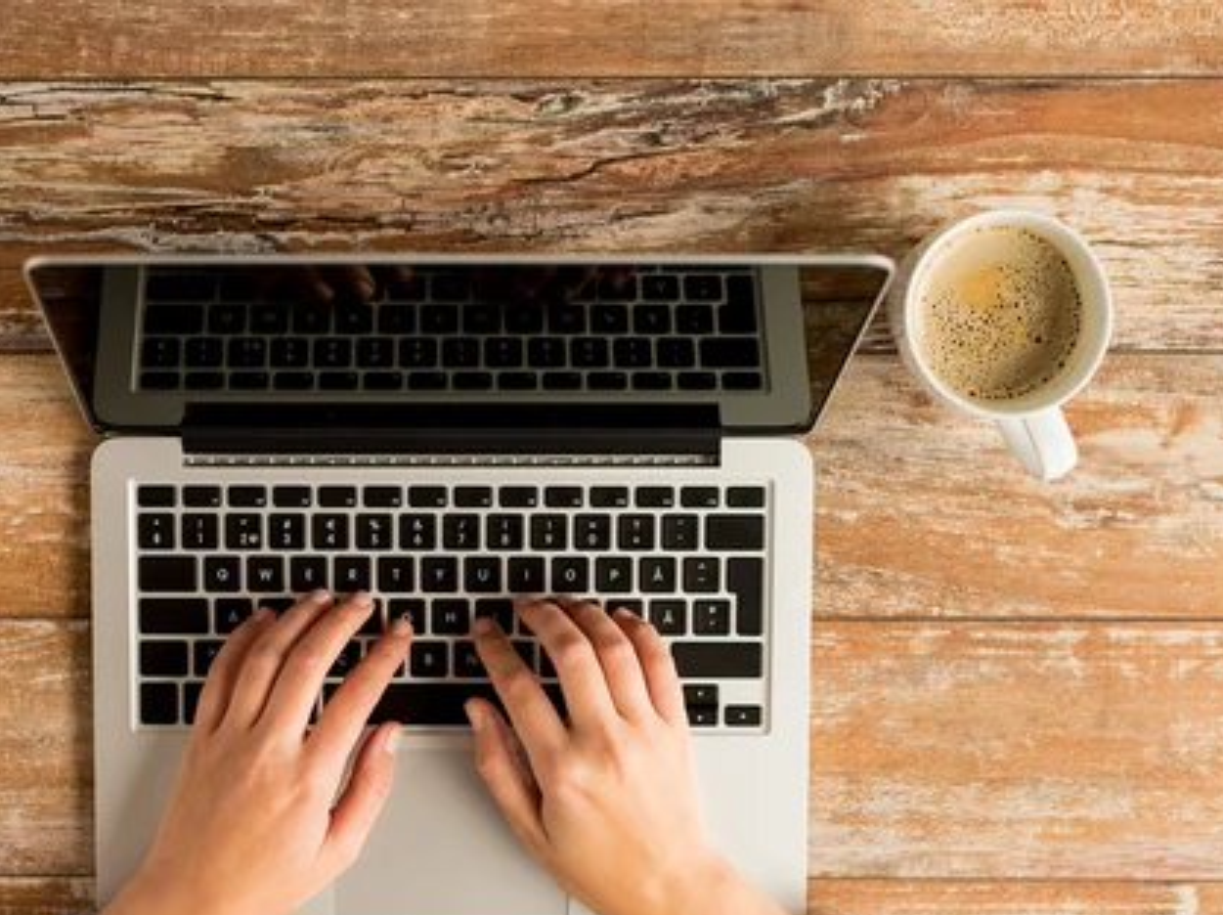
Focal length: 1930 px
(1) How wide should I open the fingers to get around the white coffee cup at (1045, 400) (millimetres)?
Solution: 87
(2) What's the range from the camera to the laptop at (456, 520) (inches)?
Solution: 33.3
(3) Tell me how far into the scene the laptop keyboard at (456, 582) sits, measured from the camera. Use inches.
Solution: 33.4
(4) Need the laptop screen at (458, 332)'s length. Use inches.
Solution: 13.1
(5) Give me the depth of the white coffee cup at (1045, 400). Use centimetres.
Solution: 81.6
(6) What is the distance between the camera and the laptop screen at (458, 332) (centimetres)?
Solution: 78.9
